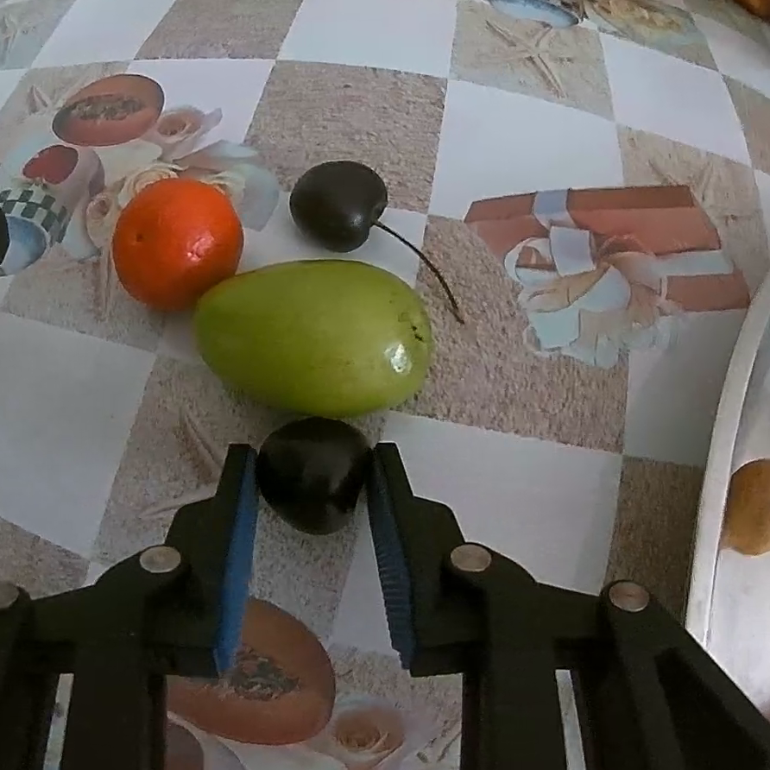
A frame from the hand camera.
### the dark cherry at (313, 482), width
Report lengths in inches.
0.9 inches

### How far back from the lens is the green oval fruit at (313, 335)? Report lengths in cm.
11.2 centimetres

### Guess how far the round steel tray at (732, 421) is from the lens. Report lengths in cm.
9.0 centimetres

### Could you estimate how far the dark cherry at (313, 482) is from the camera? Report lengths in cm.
10.6 centimetres

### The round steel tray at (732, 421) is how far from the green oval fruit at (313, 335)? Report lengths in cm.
10.0 centimetres

